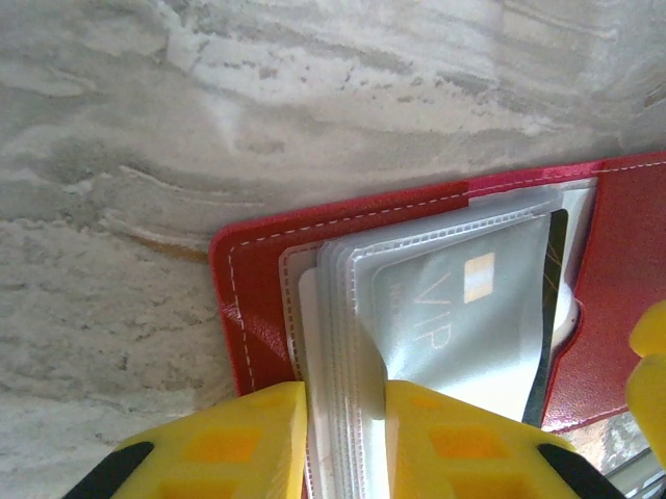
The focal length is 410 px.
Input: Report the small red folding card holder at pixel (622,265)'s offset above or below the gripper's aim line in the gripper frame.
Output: Looks like 0.012 metres up.
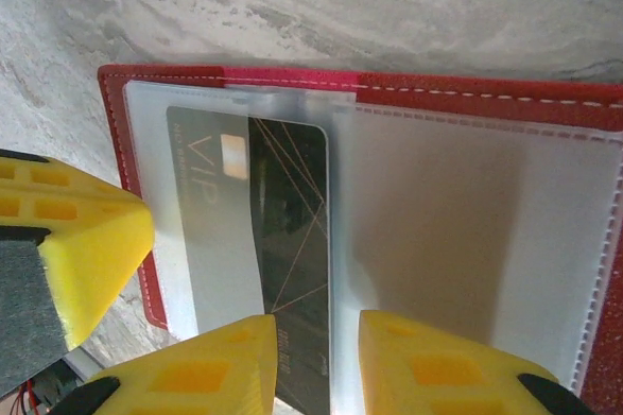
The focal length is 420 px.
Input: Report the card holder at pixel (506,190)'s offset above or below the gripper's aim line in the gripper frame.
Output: Looks like 0.038 metres up.
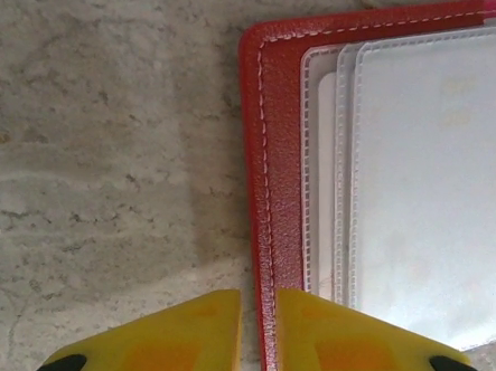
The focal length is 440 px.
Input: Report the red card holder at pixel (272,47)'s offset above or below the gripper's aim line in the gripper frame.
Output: Looks like 0.052 metres up.
